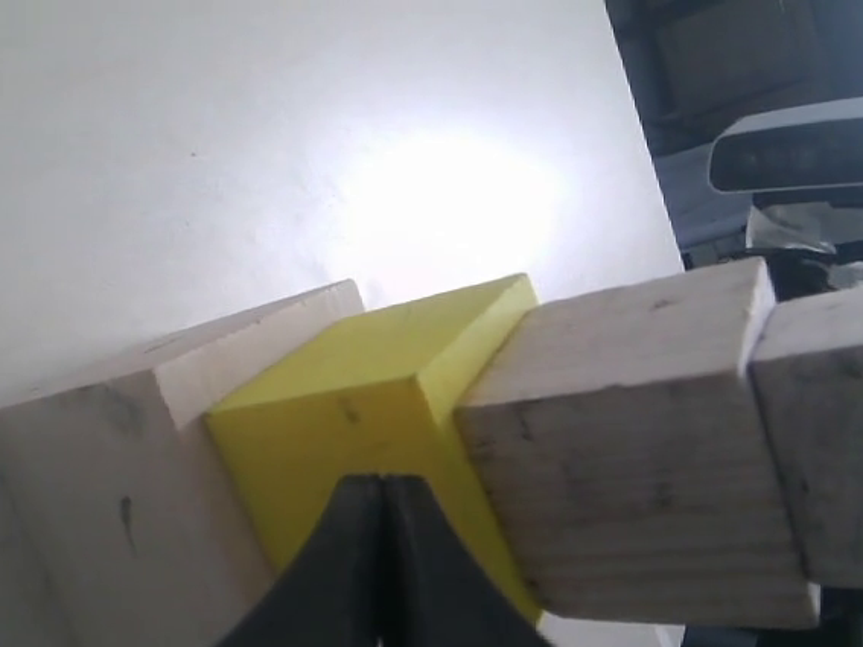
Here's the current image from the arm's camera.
Prompt: If you traced a finger across the picture starting from its left side, would it hit the yellow cube at pixel column 364, row 396 after the tiny pale wood cube at pixel column 612, row 425?
1: no
2: yes
Response: 1: no

Prompt: If you number the objects in this photo along a horizontal line so that the tiny pale wood cube at pixel column 612, row 425 gets a larger number than the yellow cube at pixel column 364, row 396, do you start counting from the right or left?
1: left
2: right
Response: 1: left

